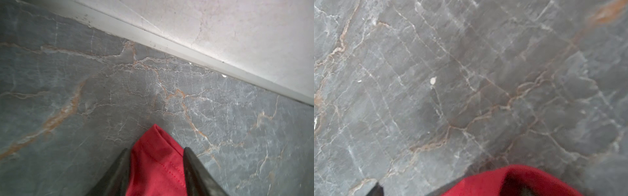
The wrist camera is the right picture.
If I drew a straight line from the marble veins at (347, 31) to the spot at (472, 166), how long would it be in centimetres? Roughly is fine. Reply in plain English. -> The distance from the marble veins at (347, 31) to the spot at (472, 166) is 12 cm.
Depth estimate for the marble veins at (347, 31), please. I need it in centimetres. Roughly is fine. Reply in plain English. -> The camera sees the marble veins at (347, 31) at a depth of 14 cm.
Give me the direct distance from the spot at (447, 41) to the spot at (437, 165). I need it in centimetres. Roughly is fine. Reply in plain English. -> The direct distance between the spot at (447, 41) and the spot at (437, 165) works out to 6 cm.
